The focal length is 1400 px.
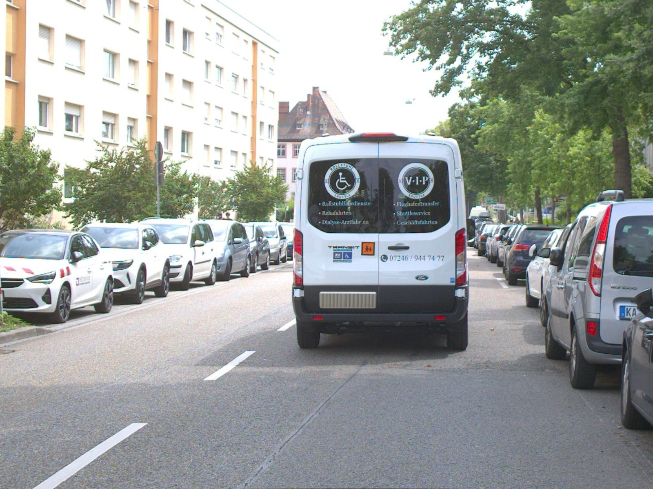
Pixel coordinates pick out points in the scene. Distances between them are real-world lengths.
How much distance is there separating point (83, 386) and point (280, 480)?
516cm

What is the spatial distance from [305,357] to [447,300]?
1.75 m

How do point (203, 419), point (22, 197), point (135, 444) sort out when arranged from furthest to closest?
point (22, 197)
point (203, 419)
point (135, 444)

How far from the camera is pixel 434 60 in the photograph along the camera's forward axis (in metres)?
50.9

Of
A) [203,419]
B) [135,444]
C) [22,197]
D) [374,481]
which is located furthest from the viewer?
[22,197]

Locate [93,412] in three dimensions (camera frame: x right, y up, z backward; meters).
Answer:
(-1.83, -1.31, -11.04)

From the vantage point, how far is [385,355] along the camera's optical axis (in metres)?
15.4

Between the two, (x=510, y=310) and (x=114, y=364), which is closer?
(x=114, y=364)

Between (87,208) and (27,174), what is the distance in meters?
8.28

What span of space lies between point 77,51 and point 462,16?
16.1 meters

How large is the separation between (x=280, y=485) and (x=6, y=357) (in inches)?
358

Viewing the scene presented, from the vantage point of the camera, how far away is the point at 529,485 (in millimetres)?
7946

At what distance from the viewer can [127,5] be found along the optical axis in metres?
64.2

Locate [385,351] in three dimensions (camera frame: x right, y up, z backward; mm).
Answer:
(687, -1222, -16128)

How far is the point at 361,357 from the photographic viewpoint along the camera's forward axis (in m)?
15.4

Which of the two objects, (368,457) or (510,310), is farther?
(510,310)

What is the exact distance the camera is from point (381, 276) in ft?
49.1

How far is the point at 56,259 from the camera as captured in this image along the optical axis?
72.5 ft

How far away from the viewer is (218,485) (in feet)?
25.6

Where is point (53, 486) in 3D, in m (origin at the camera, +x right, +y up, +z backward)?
(-1.54, -1.35, -7.90)

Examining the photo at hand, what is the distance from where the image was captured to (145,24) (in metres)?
66.9

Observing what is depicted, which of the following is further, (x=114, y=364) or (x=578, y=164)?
(x=578, y=164)

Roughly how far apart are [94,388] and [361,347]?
4457mm
